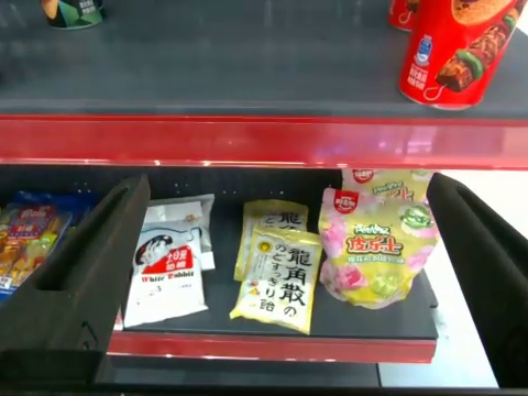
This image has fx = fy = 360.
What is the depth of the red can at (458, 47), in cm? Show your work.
Physical size: about 6.2 cm
Edges: (413, 34), (499, 60)
Size in pixels = sqrt((499 - 413)^2 + (60 - 34)^2) = 90 px
Depth = focal length * physical size / size in pixels = 360 * 6.2 / 90 = 24.8 cm
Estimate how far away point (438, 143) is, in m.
0.278
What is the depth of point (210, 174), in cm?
73.9
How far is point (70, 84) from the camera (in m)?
0.311
